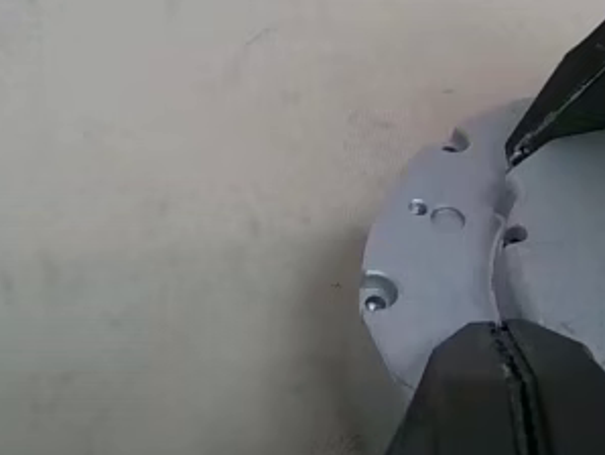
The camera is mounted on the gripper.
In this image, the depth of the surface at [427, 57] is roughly 19.1 cm.
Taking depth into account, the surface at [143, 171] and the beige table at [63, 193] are 1.5 cm apart.
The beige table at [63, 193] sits 15.5 cm from the camera.
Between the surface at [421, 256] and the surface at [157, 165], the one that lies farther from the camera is the surface at [157, 165].
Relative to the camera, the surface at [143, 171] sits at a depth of 16.1 cm.
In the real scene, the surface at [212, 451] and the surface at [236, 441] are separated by 0.4 cm, point to point.
